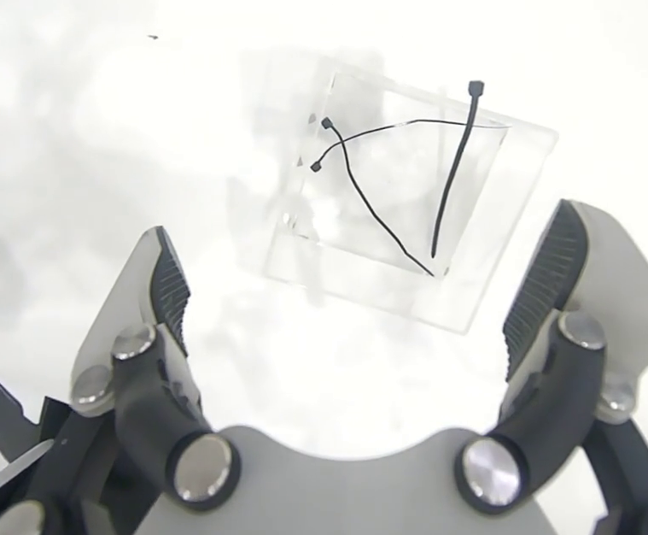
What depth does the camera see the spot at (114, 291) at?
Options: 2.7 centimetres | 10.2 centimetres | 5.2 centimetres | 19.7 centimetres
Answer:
10.2 centimetres
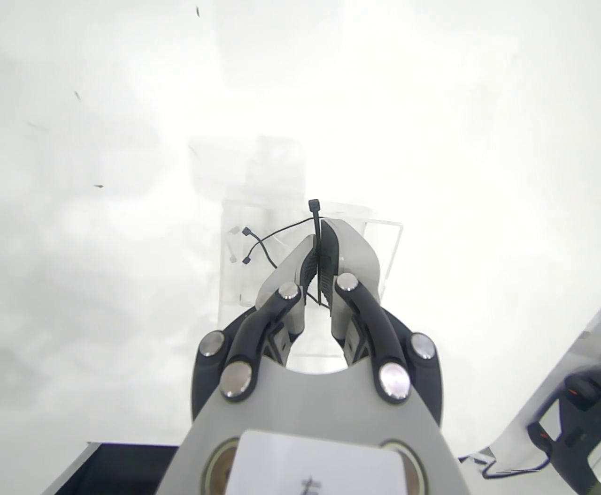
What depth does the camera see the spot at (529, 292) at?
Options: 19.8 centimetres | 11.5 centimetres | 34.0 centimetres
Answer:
19.8 centimetres
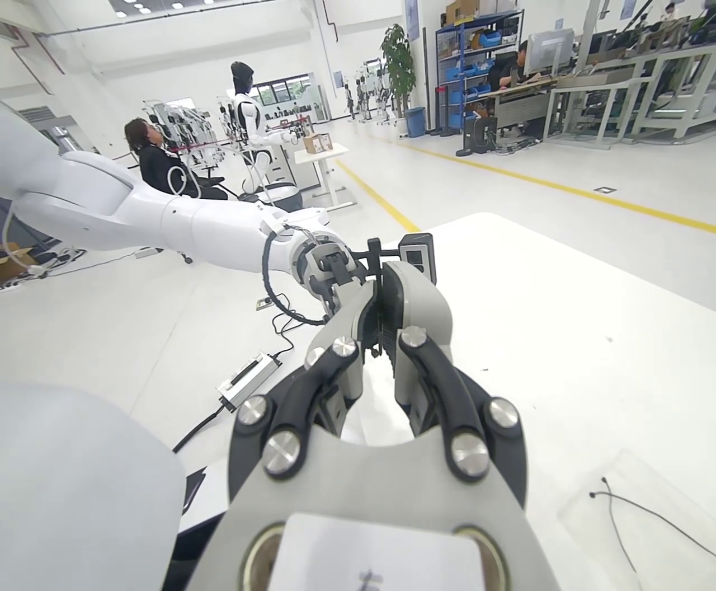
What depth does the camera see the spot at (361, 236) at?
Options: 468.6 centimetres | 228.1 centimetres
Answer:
228.1 centimetres
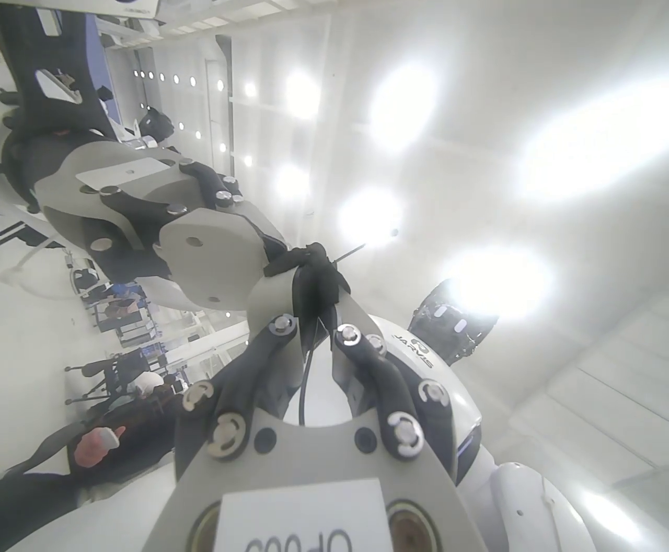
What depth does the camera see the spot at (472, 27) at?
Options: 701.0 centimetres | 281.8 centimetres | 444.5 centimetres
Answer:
281.8 centimetres
